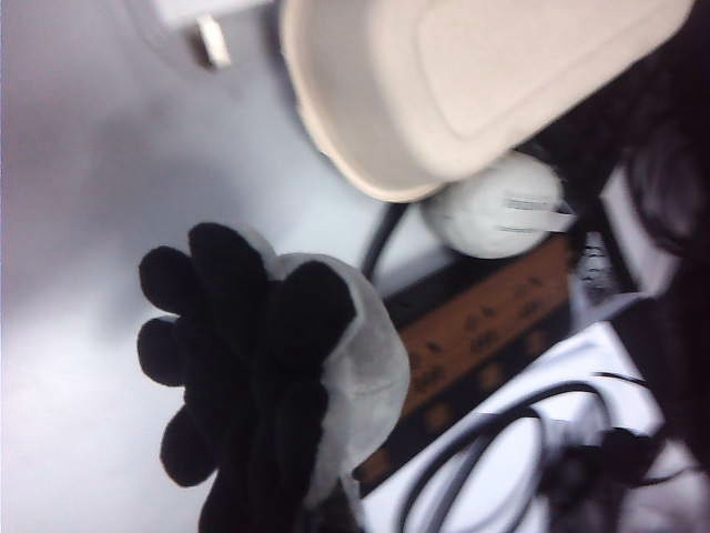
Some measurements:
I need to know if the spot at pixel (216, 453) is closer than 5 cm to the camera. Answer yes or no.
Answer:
No.
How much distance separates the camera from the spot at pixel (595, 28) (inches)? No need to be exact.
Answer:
8 in.
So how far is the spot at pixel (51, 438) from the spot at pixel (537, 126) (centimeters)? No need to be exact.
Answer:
22 cm.
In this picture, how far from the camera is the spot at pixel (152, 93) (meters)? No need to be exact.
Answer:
0.20 m.
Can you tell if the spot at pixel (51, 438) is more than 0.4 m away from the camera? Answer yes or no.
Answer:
No.
